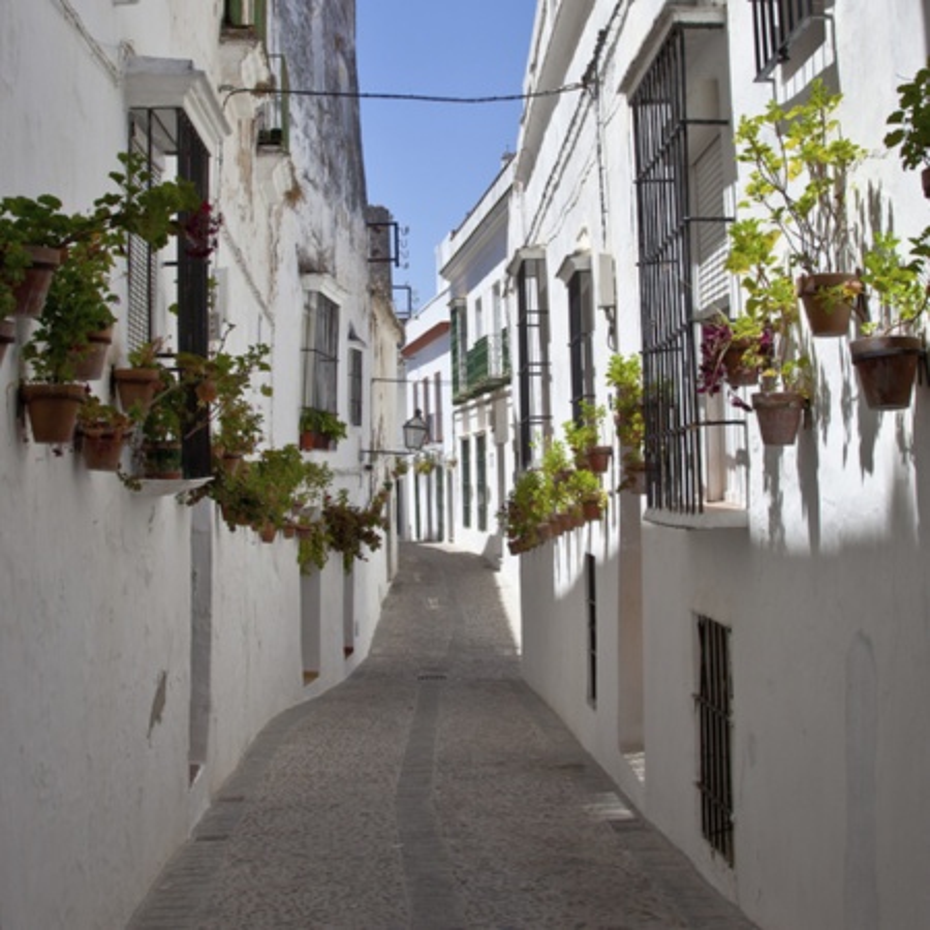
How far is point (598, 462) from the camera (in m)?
10.46
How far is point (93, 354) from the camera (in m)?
4.84
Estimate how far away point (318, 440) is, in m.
16.14
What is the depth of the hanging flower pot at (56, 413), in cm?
466.4
